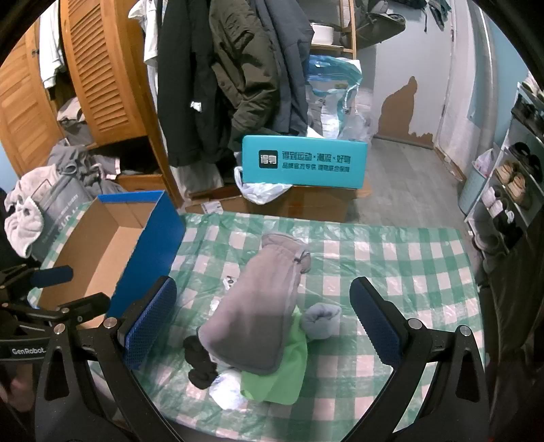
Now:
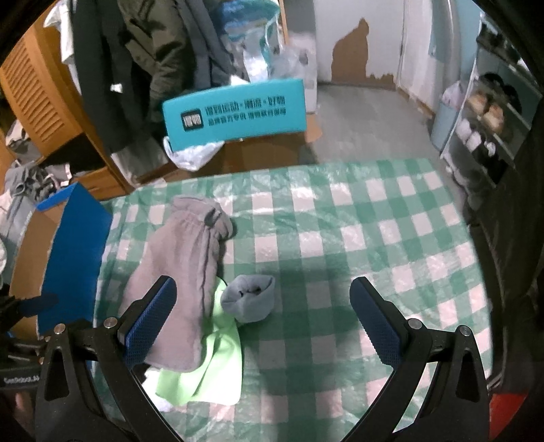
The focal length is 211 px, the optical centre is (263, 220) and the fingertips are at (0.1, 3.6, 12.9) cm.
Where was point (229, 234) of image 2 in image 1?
[306, 269]
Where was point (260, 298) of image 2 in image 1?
[330, 322]
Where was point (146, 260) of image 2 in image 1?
[247, 281]
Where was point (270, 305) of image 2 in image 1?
[333, 328]
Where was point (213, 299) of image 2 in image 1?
[293, 318]
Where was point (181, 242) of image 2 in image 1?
[276, 271]
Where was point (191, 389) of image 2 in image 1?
[267, 390]
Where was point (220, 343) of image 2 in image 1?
[292, 354]
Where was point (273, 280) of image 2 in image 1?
[340, 309]
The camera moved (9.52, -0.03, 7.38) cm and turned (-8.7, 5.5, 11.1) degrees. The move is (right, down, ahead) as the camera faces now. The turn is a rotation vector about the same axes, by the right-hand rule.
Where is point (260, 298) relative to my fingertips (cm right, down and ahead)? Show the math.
Match in image 1: (330, 322)
Lens distortion: too large to triangulate
Estimated depth ≈ 21.3 cm
Right of the camera ≈ -0.3 cm
Down from the camera ≈ 8.4 cm
From the fingertips = (right, down, depth) − fingertips = (-0.3, 8.4, 21.3) − (0.1, 3.6, 12.9) = (-0.4, 4.8, 8.4) cm
Would closing now pinch that exact spot? no
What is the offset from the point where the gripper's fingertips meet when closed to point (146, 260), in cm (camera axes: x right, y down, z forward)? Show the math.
Match in image 1: (247, 281)
Lens distortion: too large to triangulate
Estimated depth ≈ 21.1 cm
Right of the camera ≈ -13.4 cm
Down from the camera ≈ 4.7 cm
From the fingertips = (right, down, depth) − fingertips = (-13.4, 4.7, 21.1) − (0.1, 3.6, 12.9) = (-13.5, 1.1, 8.2) cm
Would closing now pinch that exact spot? no
